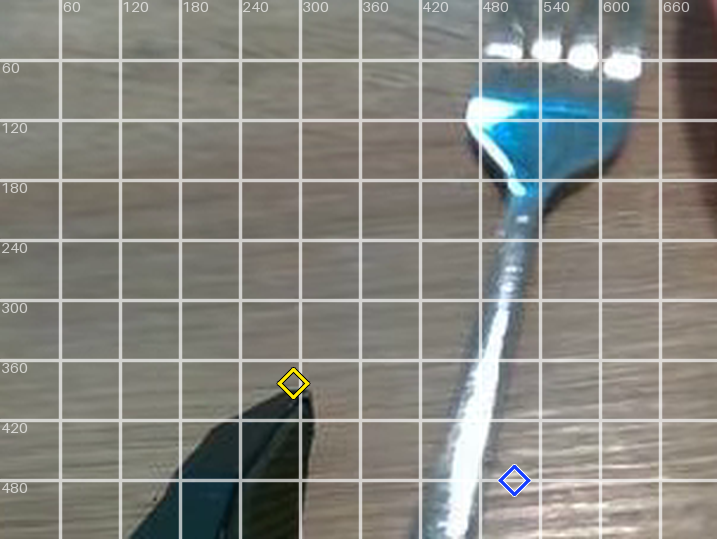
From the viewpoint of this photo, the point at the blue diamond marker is 10.3 cm away.
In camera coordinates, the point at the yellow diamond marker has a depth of 11.3 cm.
